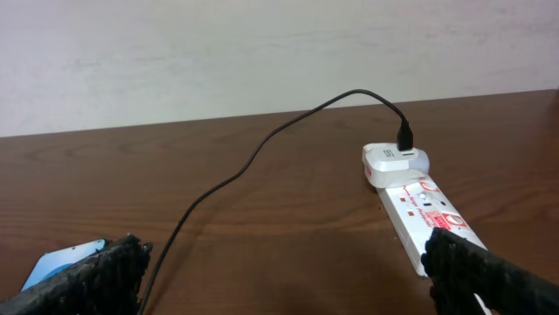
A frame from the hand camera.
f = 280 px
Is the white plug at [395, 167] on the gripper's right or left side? right
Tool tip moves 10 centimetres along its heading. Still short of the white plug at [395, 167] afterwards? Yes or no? Yes
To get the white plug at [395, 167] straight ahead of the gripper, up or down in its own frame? Down
